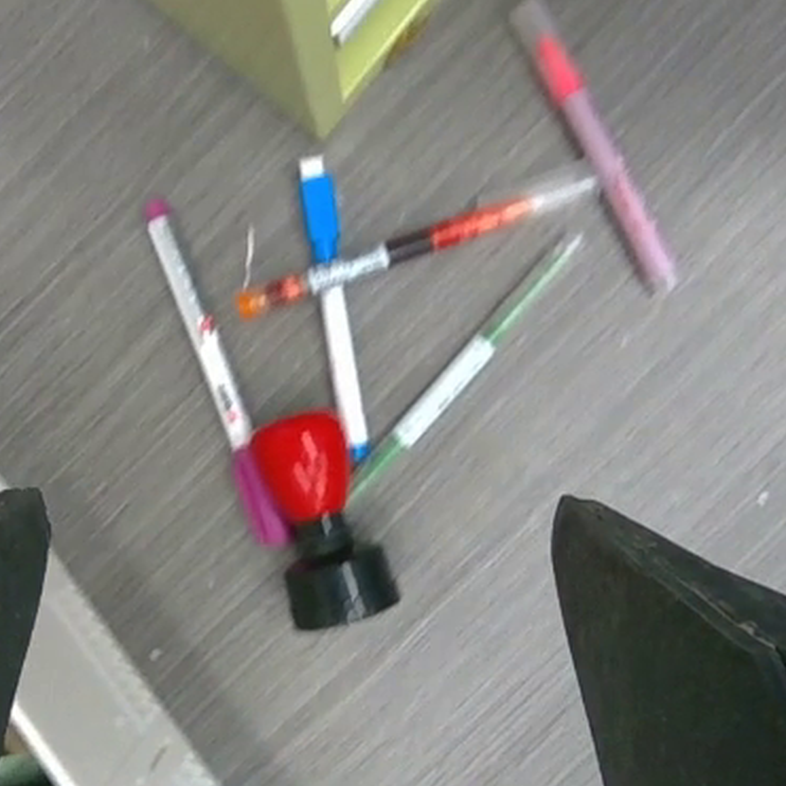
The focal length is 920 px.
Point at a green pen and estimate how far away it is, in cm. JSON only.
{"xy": [471, 361], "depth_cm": 34.3}
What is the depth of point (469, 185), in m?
0.351
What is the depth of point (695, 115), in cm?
34.4
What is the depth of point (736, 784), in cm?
8.6
